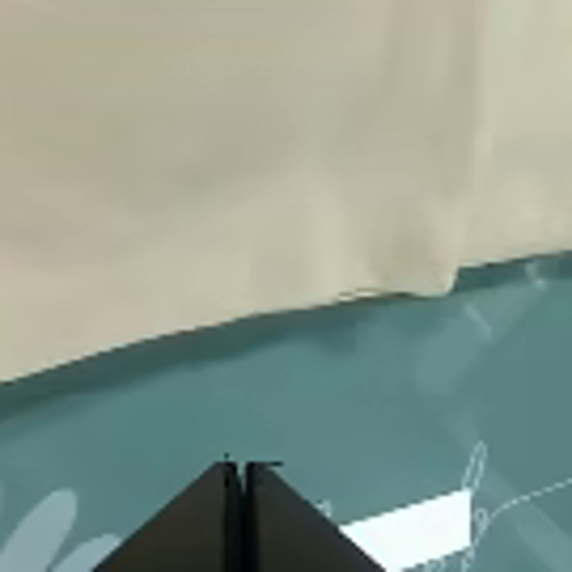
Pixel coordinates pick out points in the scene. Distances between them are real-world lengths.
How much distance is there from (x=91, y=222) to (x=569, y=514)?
0.221 m

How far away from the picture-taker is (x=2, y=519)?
0.779 ft

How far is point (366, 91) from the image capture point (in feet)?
0.922

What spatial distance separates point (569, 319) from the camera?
0.350 meters

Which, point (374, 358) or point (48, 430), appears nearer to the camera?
point (48, 430)

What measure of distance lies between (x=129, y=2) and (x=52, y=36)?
2.0 centimetres

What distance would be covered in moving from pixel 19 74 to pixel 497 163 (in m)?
0.154

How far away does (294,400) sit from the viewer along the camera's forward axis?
28.5 cm

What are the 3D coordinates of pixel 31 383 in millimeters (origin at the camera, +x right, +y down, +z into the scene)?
(-60, 23, 237)

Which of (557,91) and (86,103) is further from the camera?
(557,91)

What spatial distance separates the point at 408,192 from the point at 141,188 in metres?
0.087

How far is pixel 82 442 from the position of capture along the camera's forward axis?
0.811 feet

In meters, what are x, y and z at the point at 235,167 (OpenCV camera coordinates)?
(-0.013, -0.030, 0.260)

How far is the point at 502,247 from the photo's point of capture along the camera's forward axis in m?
0.324

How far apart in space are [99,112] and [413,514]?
16.4 centimetres

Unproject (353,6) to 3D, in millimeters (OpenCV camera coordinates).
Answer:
(18, -74, 273)

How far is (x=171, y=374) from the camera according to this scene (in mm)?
259

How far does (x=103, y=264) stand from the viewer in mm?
243

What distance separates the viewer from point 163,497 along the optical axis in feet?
0.865

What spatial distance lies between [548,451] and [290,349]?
0.124 metres

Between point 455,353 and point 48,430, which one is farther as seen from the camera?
point 455,353
